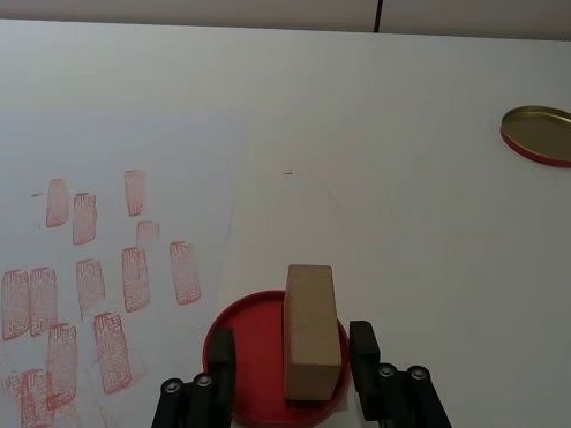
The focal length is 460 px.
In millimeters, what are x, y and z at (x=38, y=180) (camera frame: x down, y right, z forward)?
(-21, -156, 284)

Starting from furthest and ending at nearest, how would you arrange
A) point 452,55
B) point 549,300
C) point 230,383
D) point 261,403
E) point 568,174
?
1. point 452,55
2. point 568,174
3. point 549,300
4. point 261,403
5. point 230,383

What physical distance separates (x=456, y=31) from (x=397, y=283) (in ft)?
0.950

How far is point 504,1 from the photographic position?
397 millimetres

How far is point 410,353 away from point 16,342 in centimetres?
18.4

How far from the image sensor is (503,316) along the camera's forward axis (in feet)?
0.722

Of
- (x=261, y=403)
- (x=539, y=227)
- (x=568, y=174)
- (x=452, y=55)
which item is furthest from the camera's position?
(x=452, y=55)

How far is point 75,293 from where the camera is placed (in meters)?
0.230

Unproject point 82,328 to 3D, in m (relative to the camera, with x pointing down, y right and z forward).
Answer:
(0.055, -0.098, 0.216)

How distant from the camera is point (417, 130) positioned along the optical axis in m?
0.319

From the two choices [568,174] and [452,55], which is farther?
[452,55]

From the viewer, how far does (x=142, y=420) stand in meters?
0.186

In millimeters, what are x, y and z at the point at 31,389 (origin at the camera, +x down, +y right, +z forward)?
(77, -111, 195)

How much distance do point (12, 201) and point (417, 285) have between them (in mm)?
240

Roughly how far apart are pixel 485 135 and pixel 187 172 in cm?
20.4

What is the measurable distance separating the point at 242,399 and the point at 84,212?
15.4 cm

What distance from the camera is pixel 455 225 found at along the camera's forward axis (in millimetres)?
263

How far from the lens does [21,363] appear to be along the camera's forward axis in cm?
20.3

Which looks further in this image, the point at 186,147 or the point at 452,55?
the point at 452,55

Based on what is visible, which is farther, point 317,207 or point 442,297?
point 317,207

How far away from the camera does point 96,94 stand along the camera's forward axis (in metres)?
0.346

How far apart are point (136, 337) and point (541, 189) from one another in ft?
0.821

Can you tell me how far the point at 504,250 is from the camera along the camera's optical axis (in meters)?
0.248
